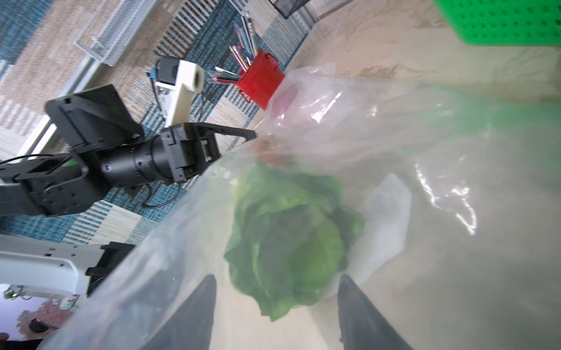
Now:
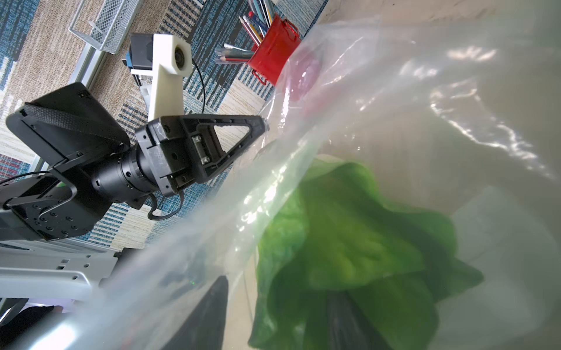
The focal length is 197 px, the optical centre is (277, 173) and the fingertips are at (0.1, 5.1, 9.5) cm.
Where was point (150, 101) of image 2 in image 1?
[167, 108]
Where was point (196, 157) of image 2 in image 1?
[201, 156]
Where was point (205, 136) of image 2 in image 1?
[210, 140]
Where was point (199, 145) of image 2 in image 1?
[205, 147]
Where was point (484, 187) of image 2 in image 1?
[389, 176]
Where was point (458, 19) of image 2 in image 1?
[383, 69]
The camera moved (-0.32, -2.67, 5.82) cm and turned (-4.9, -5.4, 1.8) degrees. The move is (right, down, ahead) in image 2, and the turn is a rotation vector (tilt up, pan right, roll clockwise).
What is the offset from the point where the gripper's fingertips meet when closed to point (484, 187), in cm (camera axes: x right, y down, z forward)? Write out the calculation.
Same point in image 1: (389, 176)
Lens distortion: small
Corrected for the turn = (389, 176) rotated by (4.9, 5.4, -1.8) degrees = (415, 155)
Disparity in x = 415 - 484 = -69 px
Pixels from centre = 415 - 277 = 138 px
Depth = (focal length × move right - pixels from centre × move ahead) / disparity = (197 × (-0.32) - 138 × 5.82) / (-69) = (-63.04 - 803.16) / (-69) = -866.2 / (-69) = 12.6 cm
Right of the camera = (x - centre x) × depth / focal length = (484 - 277) × 12.6 / 197 = 13.2 cm
Down from the camera = (y - centre y) × depth / focal length = (187 - 173) × 12.6 / 197 = 0.9 cm
Offset = (right, down, depth) - fingertips = (13.2, 0.9, 12.6) - (0.1, 5.1, 9.5) = (13.1, -4.2, 3.1) cm
Between the fingers? no
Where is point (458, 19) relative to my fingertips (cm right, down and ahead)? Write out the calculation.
Same point in image 1: (383, 69)
Lens distortion: small
Corrected for the turn = (383, 69) rotated by (4.9, 5.4, -1.8) degrees = (411, 35)
Disparity in x = 411 - 458 = -47 px
Pixels from centre = 411 - 277 = 134 px
Depth = (focal length × move right - pixels from centre × move ahead) / disparity = (197 × (-0.32) - 134 × 5.82) / (-47) = (-63.04 - 779.88) / (-47) = -842.92 / (-47) = 17.9 cm
Right of the camera ≈ 16.5 cm
Down from the camera ≈ -13.1 cm
Offset = (right, down, depth) - fingertips = (16.5, -13.1, 17.9) - (0.1, 5.1, 9.5) = (16.4, -18.2, 8.4) cm
Between the fingers? no
